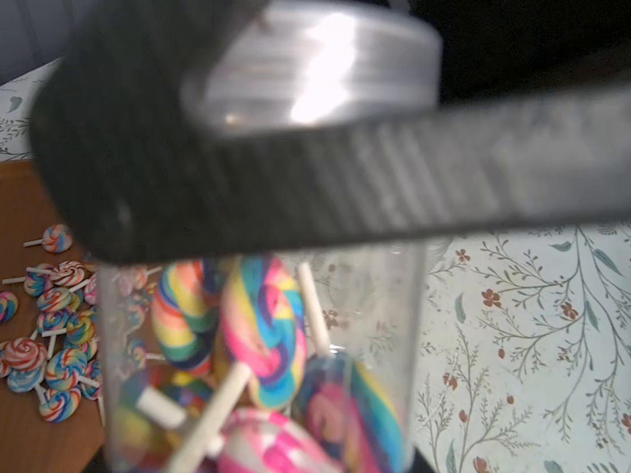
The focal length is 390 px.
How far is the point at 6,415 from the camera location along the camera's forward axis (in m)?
0.241

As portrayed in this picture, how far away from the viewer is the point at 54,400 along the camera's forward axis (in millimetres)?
252

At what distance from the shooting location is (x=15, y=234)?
0.305 m

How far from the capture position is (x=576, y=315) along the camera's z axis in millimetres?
427

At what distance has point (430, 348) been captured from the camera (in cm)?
36.5

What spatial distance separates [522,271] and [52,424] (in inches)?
17.32

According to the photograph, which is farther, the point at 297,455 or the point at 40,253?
the point at 40,253

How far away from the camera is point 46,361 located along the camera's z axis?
261 mm

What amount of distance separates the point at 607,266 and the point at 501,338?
0.571 ft

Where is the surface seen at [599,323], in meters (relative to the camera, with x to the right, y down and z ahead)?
(0.265, 0.075, 0.429)

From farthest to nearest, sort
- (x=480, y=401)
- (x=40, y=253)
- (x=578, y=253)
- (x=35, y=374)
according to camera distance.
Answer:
(x=578, y=253) → (x=480, y=401) → (x=40, y=253) → (x=35, y=374)

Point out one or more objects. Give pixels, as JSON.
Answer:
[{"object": "clear jar", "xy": [261, 401]}]

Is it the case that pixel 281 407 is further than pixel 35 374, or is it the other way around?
pixel 35 374

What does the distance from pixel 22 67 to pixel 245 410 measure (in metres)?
0.548

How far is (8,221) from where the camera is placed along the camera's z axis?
0.309m

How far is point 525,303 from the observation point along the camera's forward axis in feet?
1.374

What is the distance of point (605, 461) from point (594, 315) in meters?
0.130

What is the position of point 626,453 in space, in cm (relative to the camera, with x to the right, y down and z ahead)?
(23.9, 15.8, 36.3)
